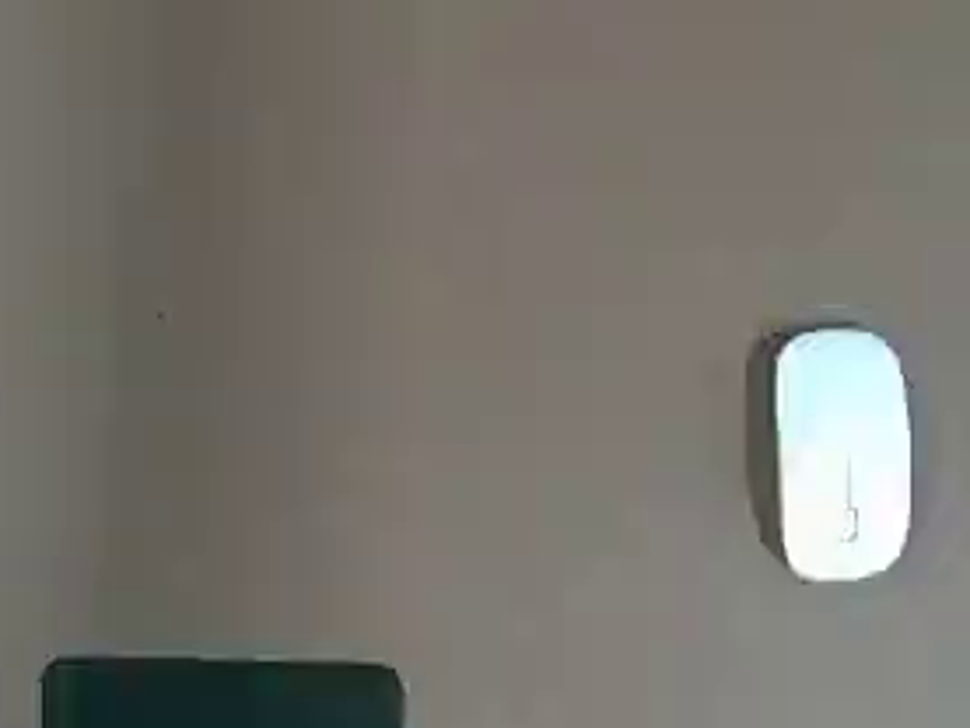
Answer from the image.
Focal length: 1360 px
Could you tell me the width of the white mouse at column 838, row 376?
Answer: ~6.0 cm
How much length does the white mouse at column 838, row 376 have?
Answer: ~11.2 cm
Camera distance of the white mouse at column 838, row 376?
Answer: ~60.6 cm
